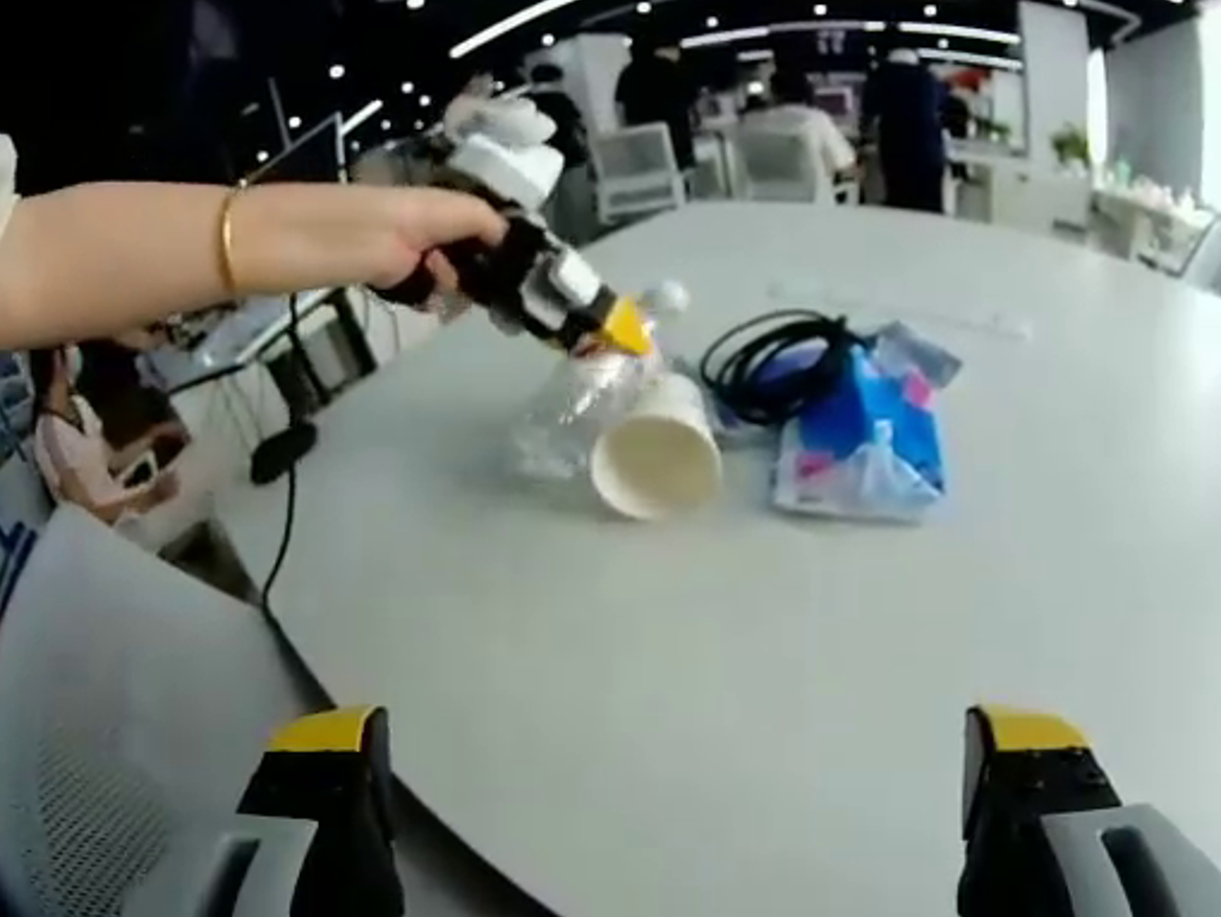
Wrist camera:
### The white paper cup is where the blue tissue pack has to end up. Which way does it move, left or right?
left

### Is the white paper cup too wide for a 6 inches grip?
no

